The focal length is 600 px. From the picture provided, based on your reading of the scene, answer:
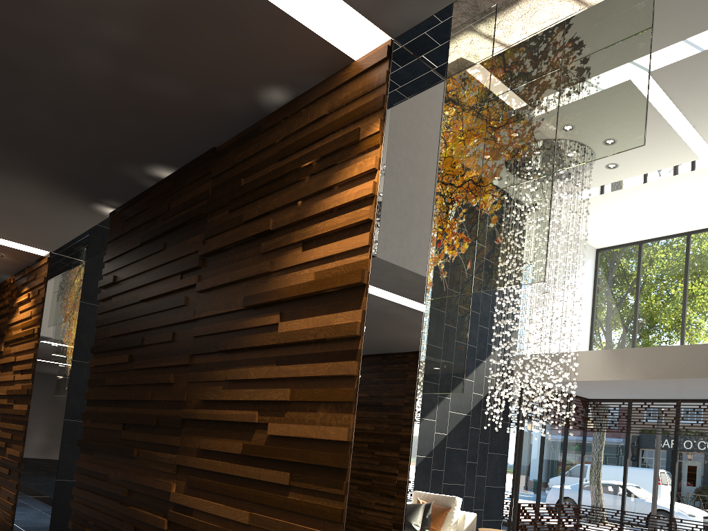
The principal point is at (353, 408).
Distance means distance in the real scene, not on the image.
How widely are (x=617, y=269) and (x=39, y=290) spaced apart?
10.6 m

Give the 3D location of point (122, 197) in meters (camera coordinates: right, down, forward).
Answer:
(-1.54, -1.40, 3.96)

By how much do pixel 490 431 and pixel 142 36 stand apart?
27.8 feet

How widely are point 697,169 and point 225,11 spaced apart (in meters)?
8.96

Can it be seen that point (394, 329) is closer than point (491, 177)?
Yes

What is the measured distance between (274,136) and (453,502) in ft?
16.8

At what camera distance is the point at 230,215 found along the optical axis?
2938mm

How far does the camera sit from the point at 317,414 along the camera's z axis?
223 cm

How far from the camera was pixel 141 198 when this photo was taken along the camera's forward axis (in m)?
3.84

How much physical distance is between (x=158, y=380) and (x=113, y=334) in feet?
2.82

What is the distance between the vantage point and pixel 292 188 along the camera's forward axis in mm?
2553

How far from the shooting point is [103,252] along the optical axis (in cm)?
527

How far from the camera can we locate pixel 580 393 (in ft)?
37.3

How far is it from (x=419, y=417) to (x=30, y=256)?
17.5 ft

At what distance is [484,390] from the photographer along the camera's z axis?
32.3ft

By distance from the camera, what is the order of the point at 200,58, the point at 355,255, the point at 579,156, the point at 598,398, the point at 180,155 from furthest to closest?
the point at 598,398
the point at 180,155
the point at 579,156
the point at 200,58
the point at 355,255

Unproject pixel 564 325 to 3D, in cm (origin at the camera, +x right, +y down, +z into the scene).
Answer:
(308, -122, 871)

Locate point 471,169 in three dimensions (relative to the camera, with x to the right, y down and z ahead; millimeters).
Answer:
(681, -1384, 3443)

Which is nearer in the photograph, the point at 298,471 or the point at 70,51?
the point at 298,471

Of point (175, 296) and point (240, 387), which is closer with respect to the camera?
point (240, 387)

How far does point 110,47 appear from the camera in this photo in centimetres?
240

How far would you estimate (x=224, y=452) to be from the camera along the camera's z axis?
2.71 m

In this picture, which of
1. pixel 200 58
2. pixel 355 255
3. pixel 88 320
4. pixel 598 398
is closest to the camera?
pixel 355 255
